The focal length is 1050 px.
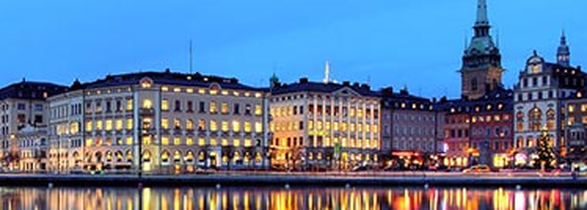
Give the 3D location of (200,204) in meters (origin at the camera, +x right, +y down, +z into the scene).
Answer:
(-5.36, 5.72, 59.77)

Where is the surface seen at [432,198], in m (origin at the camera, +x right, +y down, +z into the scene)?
(9.01, 6.09, 69.00)

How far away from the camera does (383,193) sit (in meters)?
77.3

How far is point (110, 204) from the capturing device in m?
60.8

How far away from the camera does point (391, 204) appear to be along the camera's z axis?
2392 inches

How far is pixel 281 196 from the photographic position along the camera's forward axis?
71.4 m

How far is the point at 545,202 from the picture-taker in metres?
62.5

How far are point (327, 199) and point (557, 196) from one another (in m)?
16.7

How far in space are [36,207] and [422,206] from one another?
70.9ft

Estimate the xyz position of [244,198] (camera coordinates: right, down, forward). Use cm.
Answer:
(-323, 607, 6794)

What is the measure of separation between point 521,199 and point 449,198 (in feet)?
15.8

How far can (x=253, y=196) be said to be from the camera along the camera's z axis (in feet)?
232

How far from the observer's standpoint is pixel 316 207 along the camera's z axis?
57.1 metres

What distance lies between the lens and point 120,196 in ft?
235

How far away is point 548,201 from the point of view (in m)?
64.6
